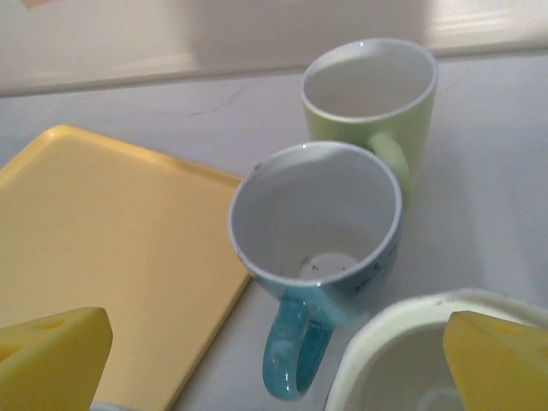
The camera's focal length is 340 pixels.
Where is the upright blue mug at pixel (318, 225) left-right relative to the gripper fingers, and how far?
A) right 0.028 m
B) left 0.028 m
A

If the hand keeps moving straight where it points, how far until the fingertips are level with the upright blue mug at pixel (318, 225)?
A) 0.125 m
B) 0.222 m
A

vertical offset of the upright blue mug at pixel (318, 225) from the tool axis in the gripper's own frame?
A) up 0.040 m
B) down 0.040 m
B

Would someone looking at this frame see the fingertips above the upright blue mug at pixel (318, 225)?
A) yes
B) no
B

